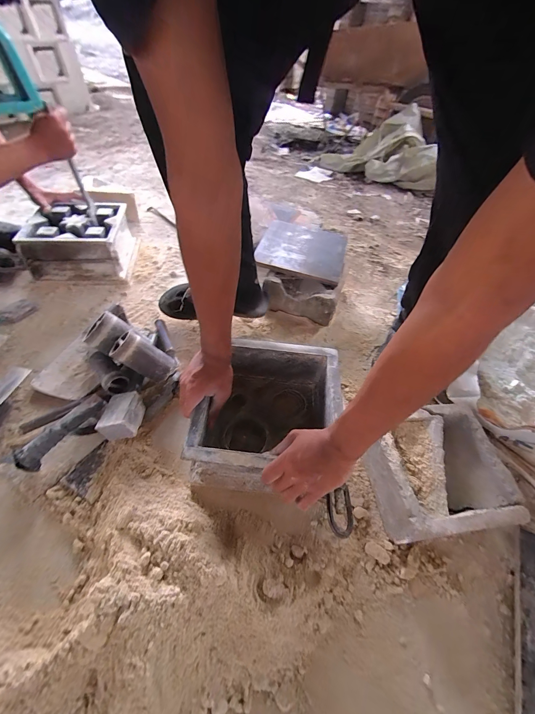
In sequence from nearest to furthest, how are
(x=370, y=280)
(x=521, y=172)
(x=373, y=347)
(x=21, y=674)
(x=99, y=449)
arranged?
(x=521, y=172) < (x=21, y=674) < (x=99, y=449) < (x=373, y=347) < (x=370, y=280)

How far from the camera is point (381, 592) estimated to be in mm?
428

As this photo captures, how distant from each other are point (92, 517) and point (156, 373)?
25.2 cm

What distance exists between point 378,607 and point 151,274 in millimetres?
909

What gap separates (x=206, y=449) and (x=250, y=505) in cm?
14.7

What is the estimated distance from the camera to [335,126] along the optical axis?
90.07 inches

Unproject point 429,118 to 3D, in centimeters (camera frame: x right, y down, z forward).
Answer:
(84.6, -124.5, 150.7)

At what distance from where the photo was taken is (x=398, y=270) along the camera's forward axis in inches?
40.36

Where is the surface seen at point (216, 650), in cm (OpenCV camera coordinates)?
(-6.3, 36.2, 35.8)

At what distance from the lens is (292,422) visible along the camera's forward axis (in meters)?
0.558

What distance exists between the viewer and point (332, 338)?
76.4cm

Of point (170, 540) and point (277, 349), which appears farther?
point (277, 349)

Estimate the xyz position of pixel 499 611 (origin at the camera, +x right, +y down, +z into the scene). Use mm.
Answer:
(343, 376, 429)

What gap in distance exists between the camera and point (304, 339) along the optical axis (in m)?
0.746

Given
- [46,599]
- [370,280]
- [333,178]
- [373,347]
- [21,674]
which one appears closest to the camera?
[21,674]

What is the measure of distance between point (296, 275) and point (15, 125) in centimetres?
235.0

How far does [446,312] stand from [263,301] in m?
0.540

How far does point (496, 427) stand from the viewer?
521mm

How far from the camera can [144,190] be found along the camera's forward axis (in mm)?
1243

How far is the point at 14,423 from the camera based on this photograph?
21.15 inches

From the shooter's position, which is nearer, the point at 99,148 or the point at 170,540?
the point at 170,540

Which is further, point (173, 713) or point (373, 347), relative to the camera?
point (373, 347)

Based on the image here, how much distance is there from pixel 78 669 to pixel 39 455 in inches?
10.78
